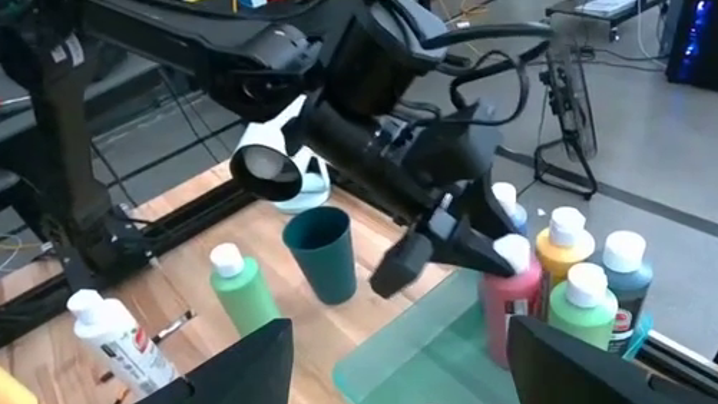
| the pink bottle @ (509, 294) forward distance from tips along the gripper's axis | 266 mm |
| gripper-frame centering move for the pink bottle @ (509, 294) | 114 mm to the right, 118 mm down |
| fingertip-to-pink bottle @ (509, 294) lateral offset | 114 mm to the right |
